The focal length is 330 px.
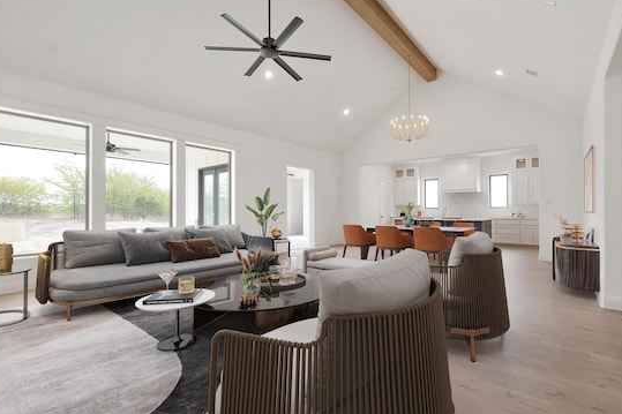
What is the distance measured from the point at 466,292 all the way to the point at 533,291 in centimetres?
254

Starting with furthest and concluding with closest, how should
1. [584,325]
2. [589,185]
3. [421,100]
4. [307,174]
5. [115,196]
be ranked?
[307,174] > [421,100] > [115,196] > [589,185] > [584,325]

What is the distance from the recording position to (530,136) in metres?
6.80

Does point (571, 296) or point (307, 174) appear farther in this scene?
point (307, 174)

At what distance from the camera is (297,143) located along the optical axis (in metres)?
8.55

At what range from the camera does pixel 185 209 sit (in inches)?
249

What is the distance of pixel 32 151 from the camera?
15.8ft

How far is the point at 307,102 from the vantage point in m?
7.14

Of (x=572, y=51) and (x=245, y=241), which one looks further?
(x=245, y=241)

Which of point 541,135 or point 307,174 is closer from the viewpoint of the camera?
point 541,135

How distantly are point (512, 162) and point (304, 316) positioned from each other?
886cm

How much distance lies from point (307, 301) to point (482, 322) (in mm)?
1283

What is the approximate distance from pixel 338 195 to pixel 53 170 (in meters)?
6.80

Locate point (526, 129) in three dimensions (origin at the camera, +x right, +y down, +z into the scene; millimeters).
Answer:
(4472, -1590, 6845)

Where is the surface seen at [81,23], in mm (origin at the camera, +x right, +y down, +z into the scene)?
(-2697, -2149, 4022)

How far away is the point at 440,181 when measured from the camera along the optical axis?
10.3 metres

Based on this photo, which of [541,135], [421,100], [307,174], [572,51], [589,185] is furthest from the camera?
[307,174]

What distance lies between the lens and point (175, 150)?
6.17 m

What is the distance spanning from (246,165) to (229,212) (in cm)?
112

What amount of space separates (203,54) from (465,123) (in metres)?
5.73

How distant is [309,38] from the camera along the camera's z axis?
552 cm

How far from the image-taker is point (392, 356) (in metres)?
0.98

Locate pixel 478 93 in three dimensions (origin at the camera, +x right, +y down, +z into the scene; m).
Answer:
(3.72, -2.50, 7.39)
